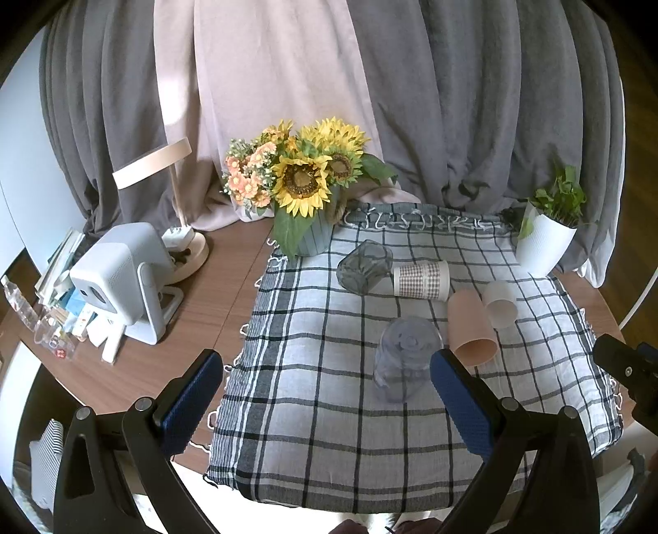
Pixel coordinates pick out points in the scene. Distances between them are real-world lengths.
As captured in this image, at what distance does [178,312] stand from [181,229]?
235 mm

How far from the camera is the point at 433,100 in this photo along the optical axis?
37.6 centimetres

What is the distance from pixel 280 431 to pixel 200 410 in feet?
0.800

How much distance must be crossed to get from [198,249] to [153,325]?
234 millimetres

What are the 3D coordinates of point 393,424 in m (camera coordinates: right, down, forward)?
(0.086, 0.184, 0.275)

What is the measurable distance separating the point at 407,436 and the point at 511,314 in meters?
0.262

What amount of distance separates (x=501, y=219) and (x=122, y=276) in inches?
33.07

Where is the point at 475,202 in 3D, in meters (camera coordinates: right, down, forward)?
(0.377, -0.194, 0.536)

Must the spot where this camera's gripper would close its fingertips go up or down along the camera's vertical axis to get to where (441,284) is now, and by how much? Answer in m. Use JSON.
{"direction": "up", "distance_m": 0.026}

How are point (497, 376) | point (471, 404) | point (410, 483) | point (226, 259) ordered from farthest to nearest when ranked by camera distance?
1. point (226, 259)
2. point (497, 376)
3. point (410, 483)
4. point (471, 404)

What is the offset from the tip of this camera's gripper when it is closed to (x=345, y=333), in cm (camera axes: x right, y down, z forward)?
(3.0, 4.9, 25.3)

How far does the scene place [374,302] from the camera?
1.408 ft

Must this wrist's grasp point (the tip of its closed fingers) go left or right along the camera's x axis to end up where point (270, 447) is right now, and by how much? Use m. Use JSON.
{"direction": "left", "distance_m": 0.069}

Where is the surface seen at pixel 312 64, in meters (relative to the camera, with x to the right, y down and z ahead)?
(-0.028, -0.442, 0.379)

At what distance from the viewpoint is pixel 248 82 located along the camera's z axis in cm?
38.0

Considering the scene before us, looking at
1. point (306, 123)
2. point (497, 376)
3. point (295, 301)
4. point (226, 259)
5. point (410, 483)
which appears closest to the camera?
point (410, 483)

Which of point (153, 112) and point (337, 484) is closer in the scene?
point (337, 484)

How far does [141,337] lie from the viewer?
375mm

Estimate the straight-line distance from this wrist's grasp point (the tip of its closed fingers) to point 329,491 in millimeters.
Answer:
228

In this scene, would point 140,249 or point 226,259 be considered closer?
point 140,249

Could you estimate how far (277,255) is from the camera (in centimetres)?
54.3

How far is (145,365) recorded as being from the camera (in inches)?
13.61

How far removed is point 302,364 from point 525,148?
69.6cm

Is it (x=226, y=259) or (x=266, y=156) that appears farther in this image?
(x=226, y=259)

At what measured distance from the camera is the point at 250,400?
1.009ft

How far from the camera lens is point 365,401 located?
0.303m

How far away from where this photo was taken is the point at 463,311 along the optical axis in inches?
12.96
